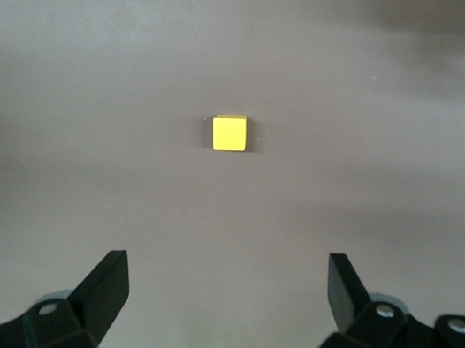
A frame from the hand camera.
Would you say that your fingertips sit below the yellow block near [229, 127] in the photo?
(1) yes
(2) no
1
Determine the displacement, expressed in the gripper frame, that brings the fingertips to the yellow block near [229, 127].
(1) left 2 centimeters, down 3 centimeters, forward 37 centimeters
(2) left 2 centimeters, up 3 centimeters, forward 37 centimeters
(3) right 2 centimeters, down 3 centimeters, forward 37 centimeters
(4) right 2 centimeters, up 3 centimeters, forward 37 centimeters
2
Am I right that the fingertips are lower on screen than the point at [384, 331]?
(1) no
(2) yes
1
